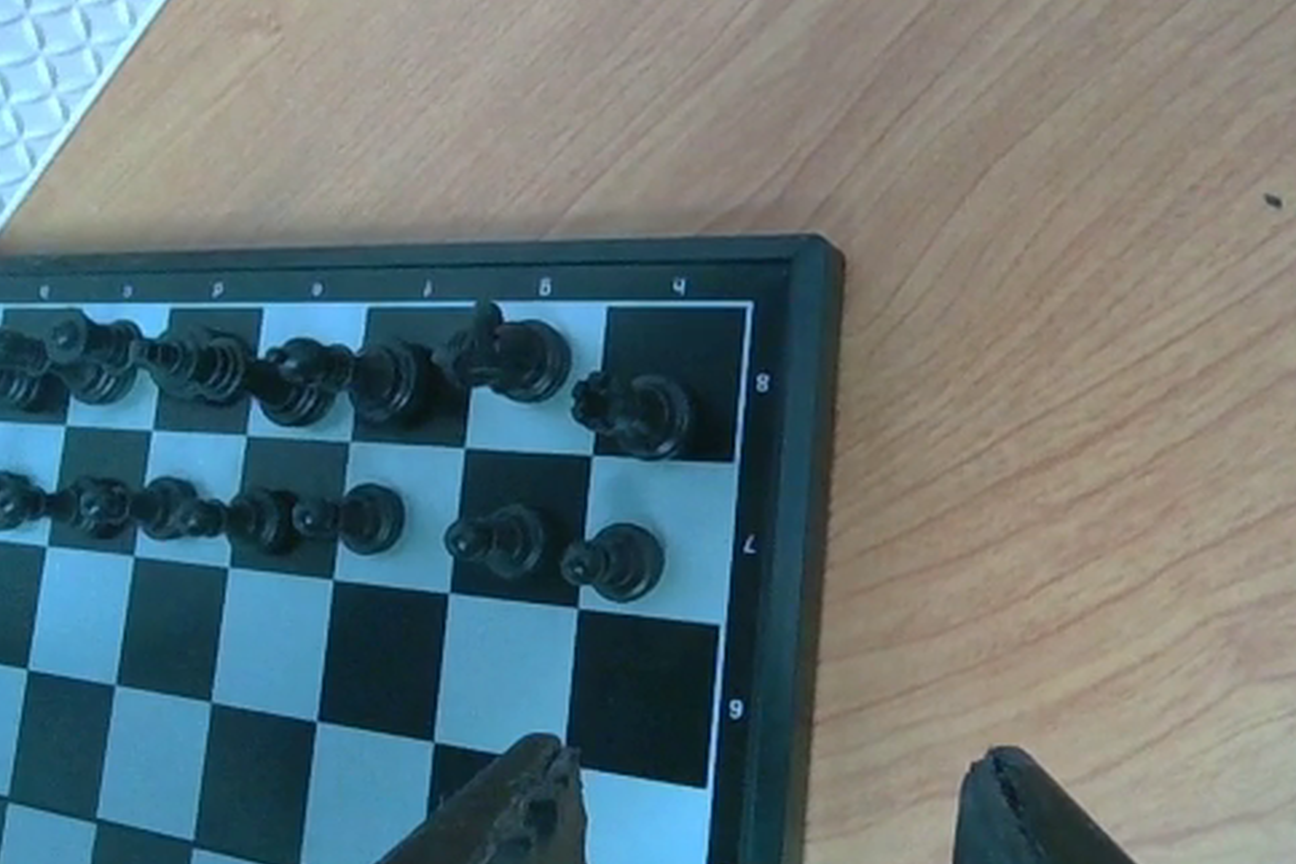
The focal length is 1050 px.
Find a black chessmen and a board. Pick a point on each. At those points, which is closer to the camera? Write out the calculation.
Black chessmen: at (621, 564), depth ≈ 20.4 cm
Board: at (173, 739), depth ≈ 24.7 cm
Compare the depths: 20.4 < 24.7
Closer: black chessmen
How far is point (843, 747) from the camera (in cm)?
21.0
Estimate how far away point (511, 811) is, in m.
0.073
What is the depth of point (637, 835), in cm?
20.5
